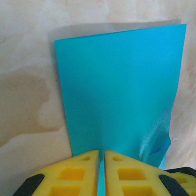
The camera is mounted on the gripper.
<question>to point at the brownish stain at (8,110) how must the gripper move in left right and up down
Use cm. Tell me briefly.</question>
<answer>Correction is 3.3 centimeters left and 4.4 centimeters up.</answer>
